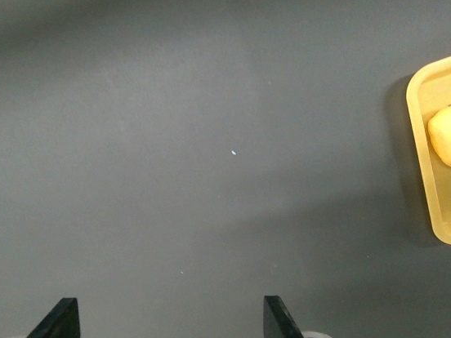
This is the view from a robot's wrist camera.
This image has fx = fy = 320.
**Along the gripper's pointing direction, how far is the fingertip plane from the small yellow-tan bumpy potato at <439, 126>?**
approximately 26 cm

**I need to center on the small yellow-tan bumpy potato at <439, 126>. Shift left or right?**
right

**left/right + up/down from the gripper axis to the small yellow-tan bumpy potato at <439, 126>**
right: 34 cm, then up: 13 cm

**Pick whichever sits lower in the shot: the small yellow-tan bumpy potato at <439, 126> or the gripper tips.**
the gripper tips

